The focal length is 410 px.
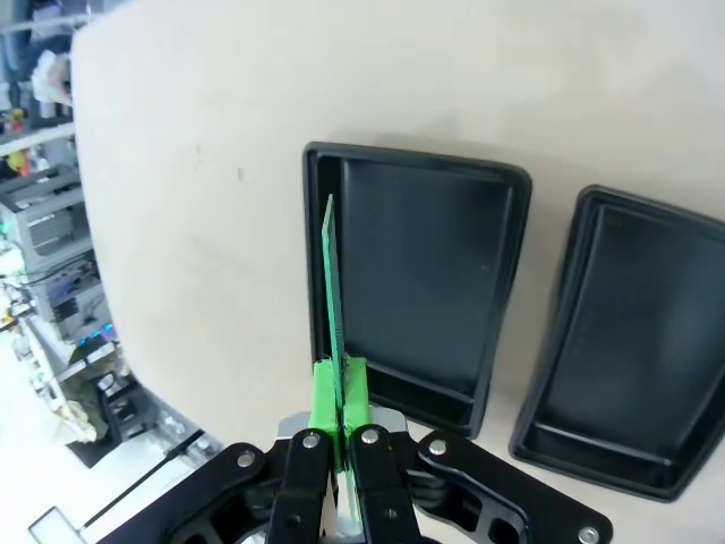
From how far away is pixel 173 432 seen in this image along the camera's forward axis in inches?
117.28

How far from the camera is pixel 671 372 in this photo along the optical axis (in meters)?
0.202

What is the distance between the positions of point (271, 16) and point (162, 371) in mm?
517

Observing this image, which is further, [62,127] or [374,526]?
[62,127]

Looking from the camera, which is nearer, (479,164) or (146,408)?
(479,164)

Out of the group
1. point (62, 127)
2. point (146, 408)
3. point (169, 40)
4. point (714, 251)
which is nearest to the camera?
point (714, 251)

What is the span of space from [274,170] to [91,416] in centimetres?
269.5

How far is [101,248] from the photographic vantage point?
536 millimetres

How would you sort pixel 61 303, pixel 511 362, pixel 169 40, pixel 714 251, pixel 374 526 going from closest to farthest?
pixel 374 526 → pixel 714 251 → pixel 511 362 → pixel 169 40 → pixel 61 303

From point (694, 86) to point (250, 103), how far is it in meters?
0.300

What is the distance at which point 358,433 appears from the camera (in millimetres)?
108

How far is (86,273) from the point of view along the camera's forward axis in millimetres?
1946

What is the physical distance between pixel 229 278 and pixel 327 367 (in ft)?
0.903

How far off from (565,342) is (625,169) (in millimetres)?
112

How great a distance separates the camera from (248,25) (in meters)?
0.265

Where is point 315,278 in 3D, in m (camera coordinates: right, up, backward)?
(-0.034, 0.003, -0.289)

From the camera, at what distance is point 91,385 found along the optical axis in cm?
222.2

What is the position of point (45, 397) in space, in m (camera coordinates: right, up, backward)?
(-1.653, -0.600, -1.631)

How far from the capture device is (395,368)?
0.319 m

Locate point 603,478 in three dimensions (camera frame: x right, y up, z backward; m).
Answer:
(0.165, -0.135, -0.227)

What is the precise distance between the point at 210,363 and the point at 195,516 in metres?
0.425

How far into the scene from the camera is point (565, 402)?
25.1cm

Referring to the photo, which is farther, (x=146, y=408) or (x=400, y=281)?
(x=146, y=408)
